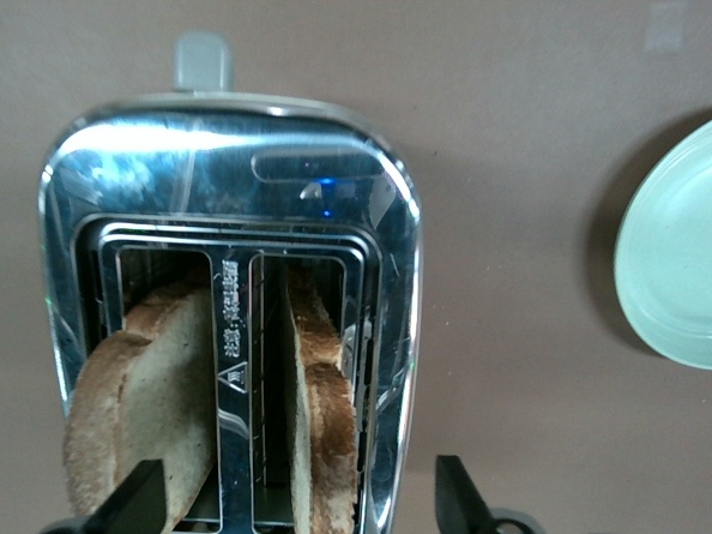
Would it be wrong to say the part of the plate near (662, 264) is in the left half of the picture? -> yes
To approach the bread slice near (143, 401) from its side facing toward the gripper, should you come in from the right or left, in the camera's view? -> right
Fill the blank with left or right so the sentence is incorrect for the camera view: 'The gripper is not to the ___ of the bread slice near (143, 401).' -> right
